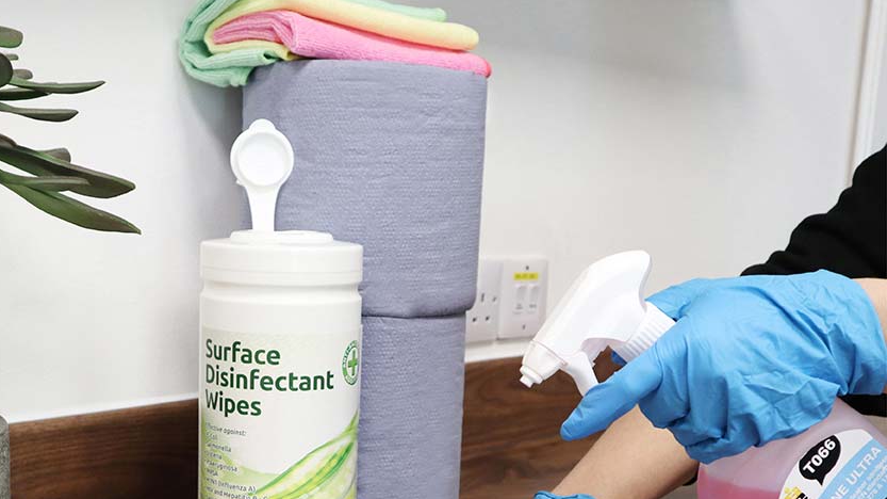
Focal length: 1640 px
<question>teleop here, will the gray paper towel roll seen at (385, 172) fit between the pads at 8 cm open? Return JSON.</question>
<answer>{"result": false}</answer>
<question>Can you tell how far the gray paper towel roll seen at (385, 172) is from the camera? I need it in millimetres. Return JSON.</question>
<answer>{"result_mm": 1140}</answer>
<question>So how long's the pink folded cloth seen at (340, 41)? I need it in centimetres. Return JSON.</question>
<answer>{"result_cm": 18.9}</answer>
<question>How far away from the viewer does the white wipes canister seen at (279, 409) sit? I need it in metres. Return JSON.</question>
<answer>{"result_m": 1.059}</answer>
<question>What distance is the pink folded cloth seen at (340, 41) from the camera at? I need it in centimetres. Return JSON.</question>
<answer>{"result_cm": 112.7}</answer>
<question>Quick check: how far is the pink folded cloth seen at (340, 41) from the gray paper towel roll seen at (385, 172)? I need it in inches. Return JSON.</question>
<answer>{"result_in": 3.7}</answer>
